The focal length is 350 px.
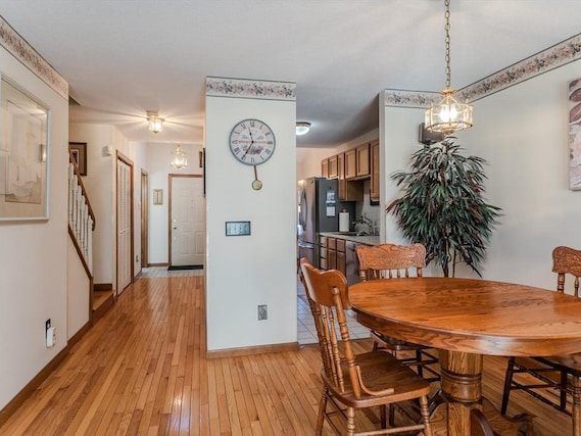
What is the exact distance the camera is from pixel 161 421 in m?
2.05

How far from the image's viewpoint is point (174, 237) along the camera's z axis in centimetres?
755

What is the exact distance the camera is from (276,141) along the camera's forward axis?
10.1 ft

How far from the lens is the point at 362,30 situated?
216 cm

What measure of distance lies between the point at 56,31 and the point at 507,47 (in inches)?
116

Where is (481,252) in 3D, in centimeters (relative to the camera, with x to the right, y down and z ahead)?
(168, 31, 305)

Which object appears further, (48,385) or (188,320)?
(188,320)

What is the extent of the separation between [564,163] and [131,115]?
4158 mm

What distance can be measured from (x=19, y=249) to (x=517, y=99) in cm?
367

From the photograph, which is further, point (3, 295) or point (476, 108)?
point (476, 108)

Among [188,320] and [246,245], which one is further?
[188,320]

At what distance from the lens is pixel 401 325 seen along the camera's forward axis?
126cm

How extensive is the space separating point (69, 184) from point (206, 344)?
6.50ft

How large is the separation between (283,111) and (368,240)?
2.00m

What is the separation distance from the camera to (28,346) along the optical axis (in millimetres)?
2385

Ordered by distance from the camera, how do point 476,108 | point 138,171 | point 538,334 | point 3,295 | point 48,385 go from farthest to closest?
point 138,171
point 476,108
point 48,385
point 3,295
point 538,334

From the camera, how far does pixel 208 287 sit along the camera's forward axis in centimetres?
296

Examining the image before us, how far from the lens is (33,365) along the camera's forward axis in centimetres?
246

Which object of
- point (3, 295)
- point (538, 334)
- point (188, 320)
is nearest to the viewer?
point (538, 334)

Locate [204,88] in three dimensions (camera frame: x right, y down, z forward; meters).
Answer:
(-0.75, -1.14, 3.16)

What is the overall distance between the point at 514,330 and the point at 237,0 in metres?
1.97

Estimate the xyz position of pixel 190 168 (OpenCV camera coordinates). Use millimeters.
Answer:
(-2109, -1037, 7597)

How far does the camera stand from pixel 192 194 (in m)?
7.61
